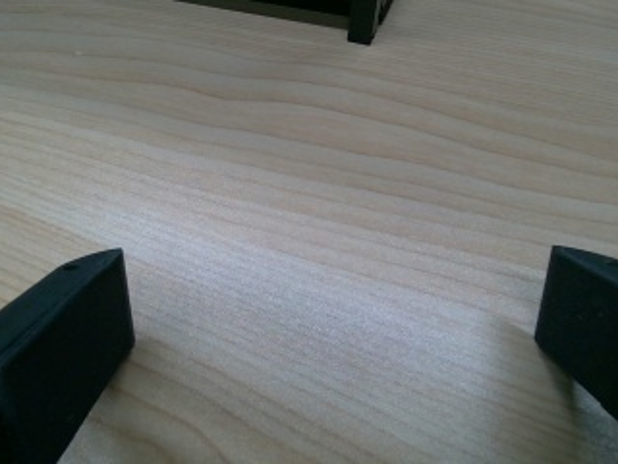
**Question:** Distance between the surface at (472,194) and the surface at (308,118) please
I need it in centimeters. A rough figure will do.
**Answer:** approx. 7 centimeters

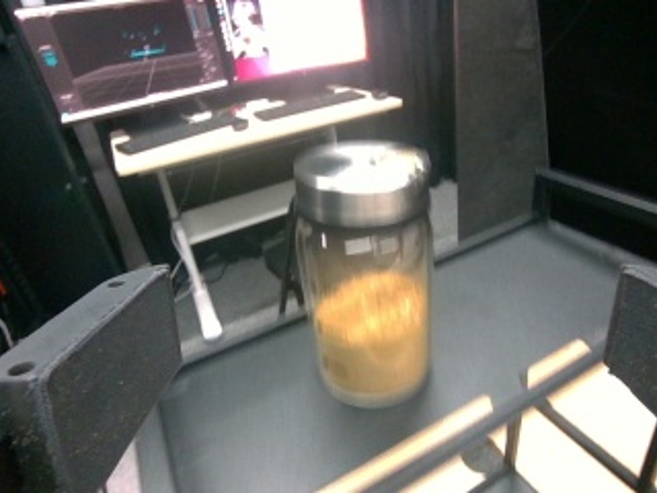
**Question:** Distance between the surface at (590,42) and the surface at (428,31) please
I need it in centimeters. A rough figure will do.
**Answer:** approx. 124 centimeters

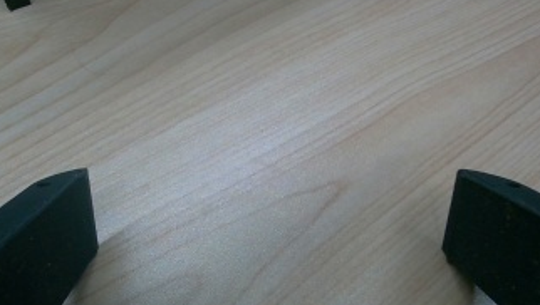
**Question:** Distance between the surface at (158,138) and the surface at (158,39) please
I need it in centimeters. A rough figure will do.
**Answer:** approx. 3 centimeters

